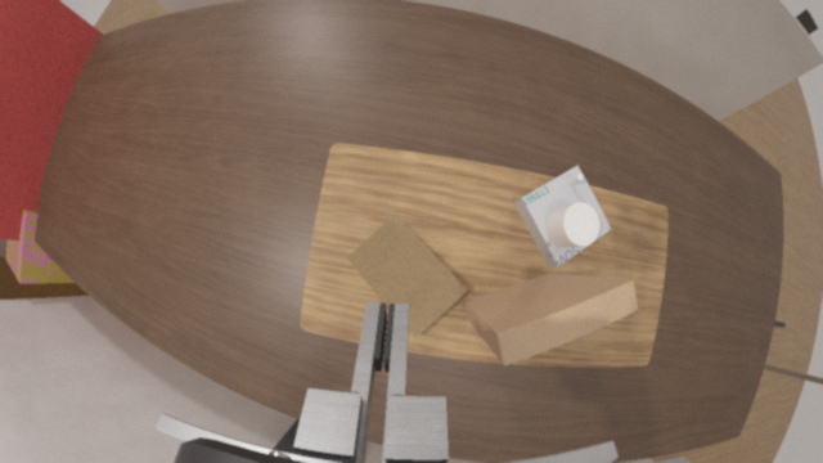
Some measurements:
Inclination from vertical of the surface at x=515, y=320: 1°
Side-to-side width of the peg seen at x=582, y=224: 4.2 cm
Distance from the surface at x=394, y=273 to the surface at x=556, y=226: 17.5 cm
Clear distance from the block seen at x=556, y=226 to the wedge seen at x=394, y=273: 9.7 cm
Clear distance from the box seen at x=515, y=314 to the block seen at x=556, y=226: 0.8 cm
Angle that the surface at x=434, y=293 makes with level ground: 10°
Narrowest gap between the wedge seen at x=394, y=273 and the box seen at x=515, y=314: 0.8 cm
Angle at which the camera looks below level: 84°
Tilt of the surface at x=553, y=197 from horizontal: 0°
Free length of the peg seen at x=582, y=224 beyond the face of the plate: 4.2 cm
